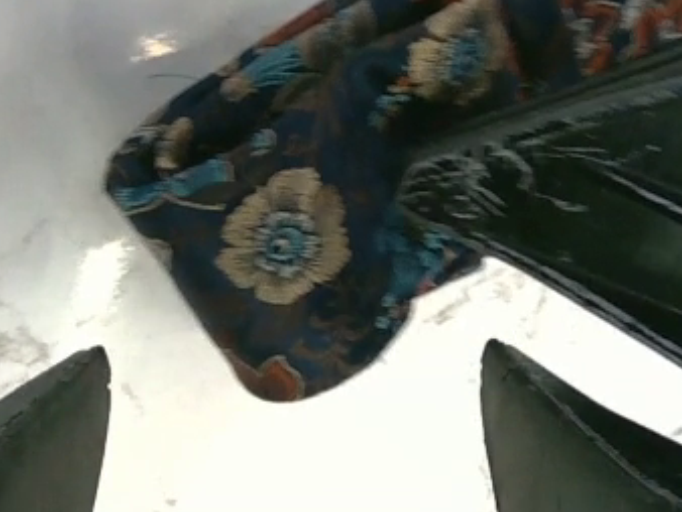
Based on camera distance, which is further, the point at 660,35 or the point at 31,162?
the point at 660,35

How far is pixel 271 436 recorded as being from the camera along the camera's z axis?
213 mm

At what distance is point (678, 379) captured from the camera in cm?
29.4

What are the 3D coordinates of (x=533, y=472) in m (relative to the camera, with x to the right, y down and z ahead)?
(0.028, 0.032, 0.117)

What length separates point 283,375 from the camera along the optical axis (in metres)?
0.155

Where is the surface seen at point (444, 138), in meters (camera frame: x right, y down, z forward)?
(0.020, -0.023, 0.157)

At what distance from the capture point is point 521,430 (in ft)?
0.403

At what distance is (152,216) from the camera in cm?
14.1

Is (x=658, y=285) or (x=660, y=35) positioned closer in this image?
(x=658, y=285)

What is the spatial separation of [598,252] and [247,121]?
0.074m

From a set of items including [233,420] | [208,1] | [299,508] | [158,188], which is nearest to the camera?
[158,188]

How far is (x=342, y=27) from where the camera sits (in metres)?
0.168

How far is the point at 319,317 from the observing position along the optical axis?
152 millimetres

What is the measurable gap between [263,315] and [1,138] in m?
0.062

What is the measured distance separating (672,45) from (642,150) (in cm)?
2.5

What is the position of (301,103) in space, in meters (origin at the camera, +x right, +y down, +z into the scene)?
(-0.007, -0.027, 0.142)

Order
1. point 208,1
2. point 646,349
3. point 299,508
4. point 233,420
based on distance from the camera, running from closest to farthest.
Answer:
point 208,1
point 233,420
point 299,508
point 646,349

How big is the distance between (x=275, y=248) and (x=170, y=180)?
0.022 m

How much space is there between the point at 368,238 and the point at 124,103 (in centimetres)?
5.8

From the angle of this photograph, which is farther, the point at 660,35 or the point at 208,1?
the point at 660,35

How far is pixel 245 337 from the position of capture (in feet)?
0.494

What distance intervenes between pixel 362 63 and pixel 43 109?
0.208 feet

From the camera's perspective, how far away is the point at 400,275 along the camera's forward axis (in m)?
0.160
